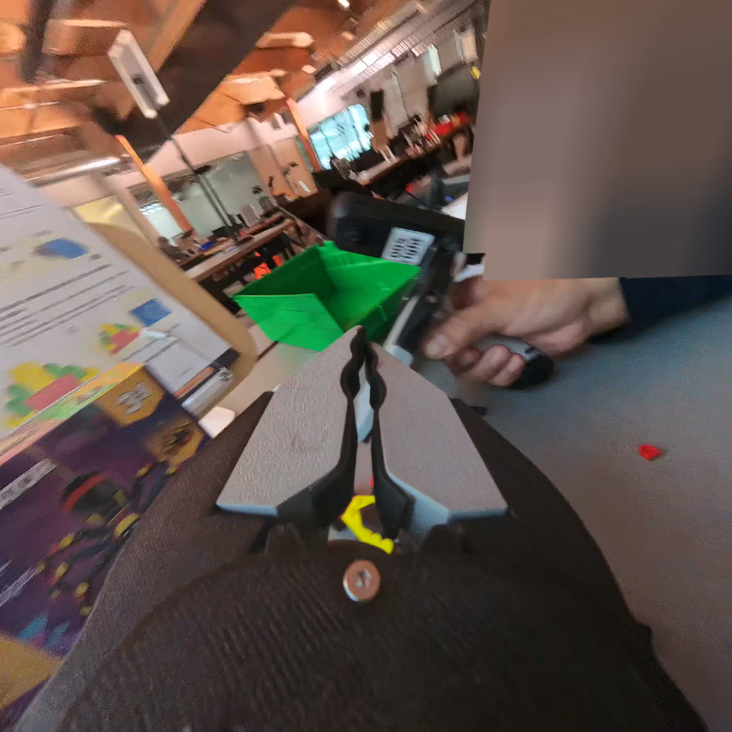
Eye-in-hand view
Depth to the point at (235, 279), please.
206.2 cm.
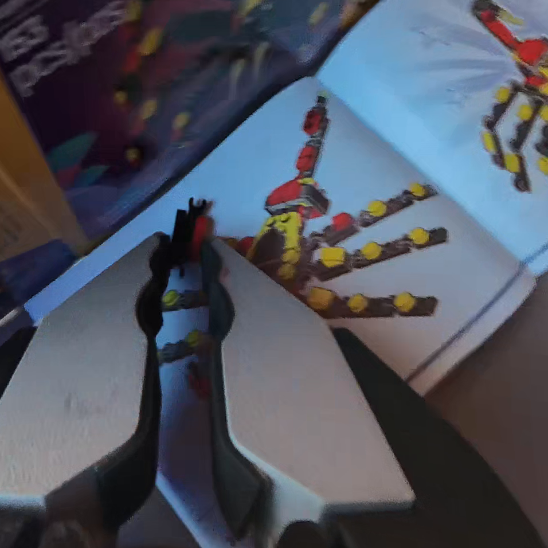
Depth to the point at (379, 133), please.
17.7 cm.
